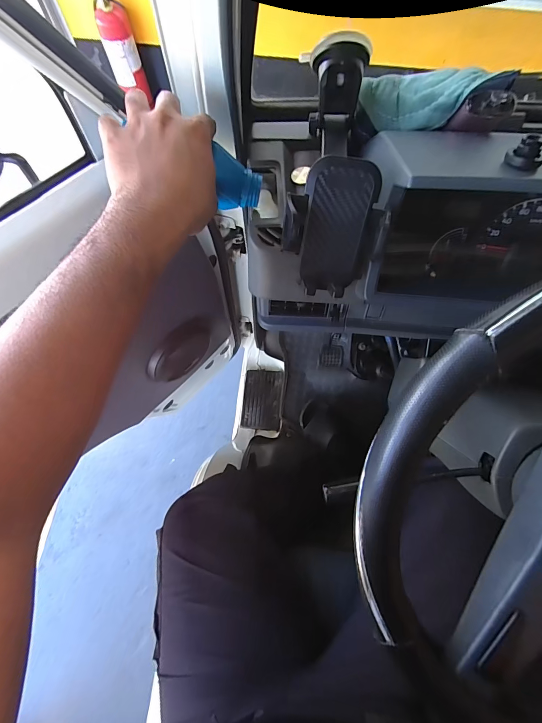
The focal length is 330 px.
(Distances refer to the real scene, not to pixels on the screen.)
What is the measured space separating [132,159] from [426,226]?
1.050 ft

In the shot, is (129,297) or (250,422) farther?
(250,422)

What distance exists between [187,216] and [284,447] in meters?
0.687

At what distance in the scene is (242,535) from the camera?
0.524m

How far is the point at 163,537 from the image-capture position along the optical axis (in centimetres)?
50.3

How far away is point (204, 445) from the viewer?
167.6 centimetres

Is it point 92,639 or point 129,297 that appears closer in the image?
point 129,297

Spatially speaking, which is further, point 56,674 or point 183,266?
point 56,674

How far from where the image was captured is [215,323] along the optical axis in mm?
782

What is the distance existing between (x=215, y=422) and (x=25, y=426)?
5.052 feet

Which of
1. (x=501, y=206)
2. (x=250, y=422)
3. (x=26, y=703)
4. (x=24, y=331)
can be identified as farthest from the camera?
(x=26, y=703)

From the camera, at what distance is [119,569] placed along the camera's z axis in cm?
150.6

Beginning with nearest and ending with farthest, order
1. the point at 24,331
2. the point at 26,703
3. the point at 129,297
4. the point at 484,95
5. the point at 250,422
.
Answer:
the point at 24,331 → the point at 129,297 → the point at 484,95 → the point at 250,422 → the point at 26,703

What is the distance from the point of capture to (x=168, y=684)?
428 millimetres

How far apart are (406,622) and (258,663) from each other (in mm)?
296

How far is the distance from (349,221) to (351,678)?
1.579 ft

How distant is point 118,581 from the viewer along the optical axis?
149.1 cm

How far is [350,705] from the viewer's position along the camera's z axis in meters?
0.353

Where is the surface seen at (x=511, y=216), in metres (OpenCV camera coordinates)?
(0.271, -0.163, 0.373)

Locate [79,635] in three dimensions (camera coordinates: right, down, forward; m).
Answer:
(-0.793, 1.138, 1.379)

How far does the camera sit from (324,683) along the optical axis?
0.374 metres

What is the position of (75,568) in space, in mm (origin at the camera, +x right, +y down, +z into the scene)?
(-846, 896, 1438)

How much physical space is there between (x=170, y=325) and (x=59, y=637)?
1.541 m
